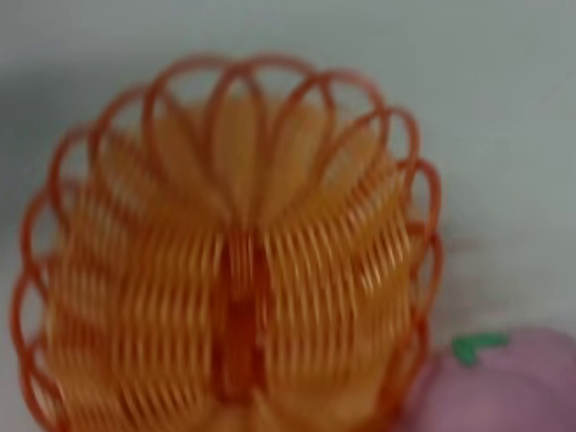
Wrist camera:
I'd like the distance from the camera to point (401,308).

12.2 inches

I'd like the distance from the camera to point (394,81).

17.1 inches

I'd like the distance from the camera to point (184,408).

12.5 inches

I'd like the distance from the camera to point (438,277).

13.2 inches

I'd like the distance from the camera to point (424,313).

11.7 inches

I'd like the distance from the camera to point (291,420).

12.0 inches

